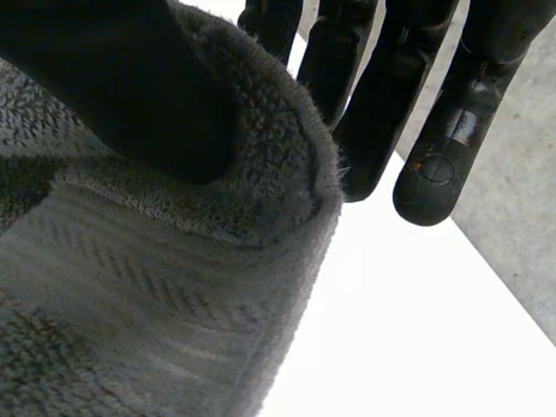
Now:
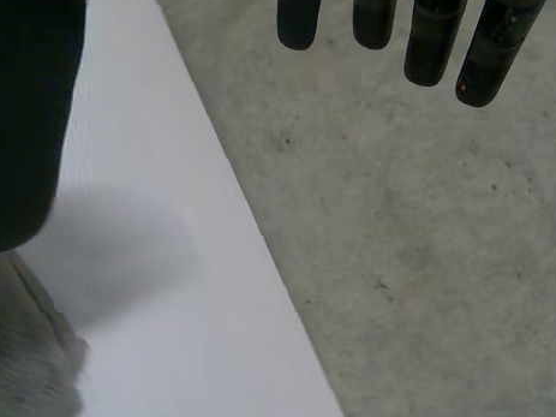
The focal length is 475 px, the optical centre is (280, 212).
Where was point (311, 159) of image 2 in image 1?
[488, 145]
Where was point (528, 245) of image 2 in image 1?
out of view
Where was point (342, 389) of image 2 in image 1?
out of view
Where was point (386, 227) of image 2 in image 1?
out of view
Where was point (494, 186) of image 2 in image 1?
out of view
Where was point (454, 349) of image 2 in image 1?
out of view
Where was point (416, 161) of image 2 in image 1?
out of view
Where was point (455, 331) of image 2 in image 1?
out of view
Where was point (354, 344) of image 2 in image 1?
out of view
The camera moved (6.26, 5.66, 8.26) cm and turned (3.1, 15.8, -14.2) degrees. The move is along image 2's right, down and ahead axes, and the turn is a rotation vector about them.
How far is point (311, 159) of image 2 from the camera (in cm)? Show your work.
Match in image 1: (488, 145)
Lens distortion: small
Without the rotation = (488, 145) rotated by (-3.1, -15.8, 14.2) degrees = (352, 208)
Disparity in y = 208 - 159 = 49 px
Pixels from centre = 208 - 212 = -4 px
Depth = (focal length · move down - pixels from centre · move ahead) / disparity = (475 · 5.66 - (-4) · 8.26) / 49 = (2688.5 - (-33.04)) / 49 = 2721.54 / 49 = 55.5 cm
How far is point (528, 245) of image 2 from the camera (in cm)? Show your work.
Match in image 1: out of view, so can't triangulate
Estimated depth ≈ 49.7 cm
